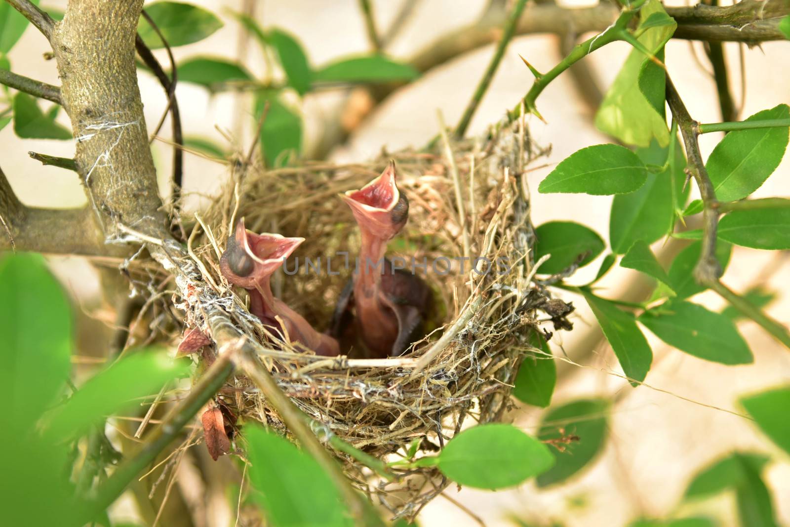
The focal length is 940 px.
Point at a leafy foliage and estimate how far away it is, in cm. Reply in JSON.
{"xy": [493, 457], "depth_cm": 28.1}
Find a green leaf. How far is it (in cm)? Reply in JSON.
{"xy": [114, 391], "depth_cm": 23.4}
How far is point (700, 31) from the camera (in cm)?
35.1
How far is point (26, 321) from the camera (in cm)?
24.7
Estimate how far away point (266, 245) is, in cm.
42.0
